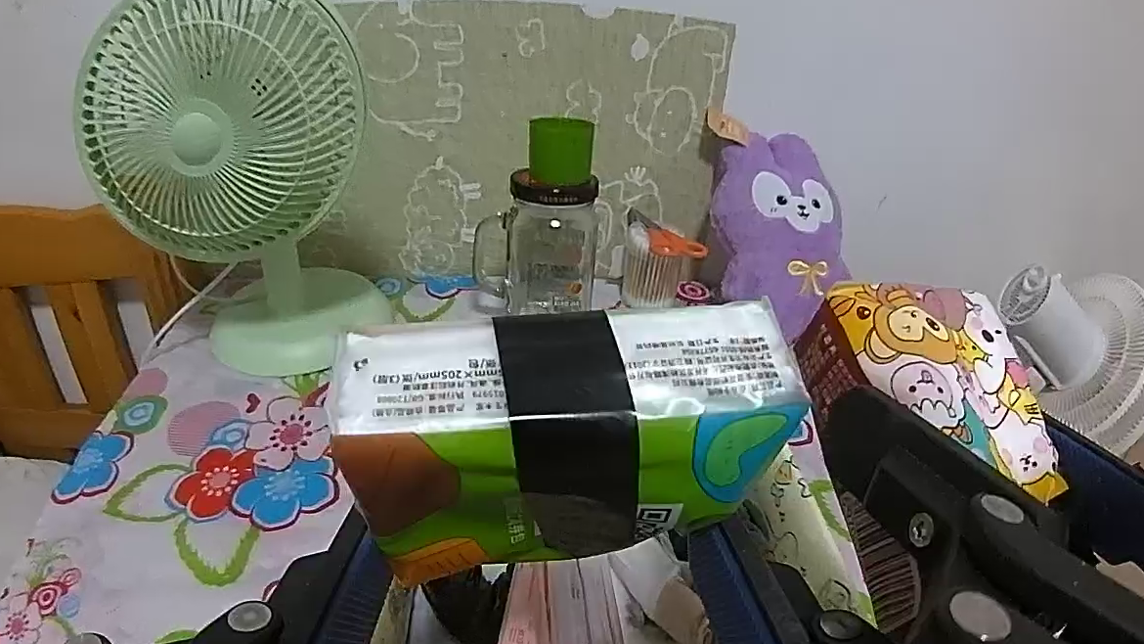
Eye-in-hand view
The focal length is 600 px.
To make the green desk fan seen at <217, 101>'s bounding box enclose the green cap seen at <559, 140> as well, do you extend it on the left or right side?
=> right
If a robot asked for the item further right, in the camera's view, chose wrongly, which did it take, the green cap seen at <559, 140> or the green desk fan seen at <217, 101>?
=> the green desk fan
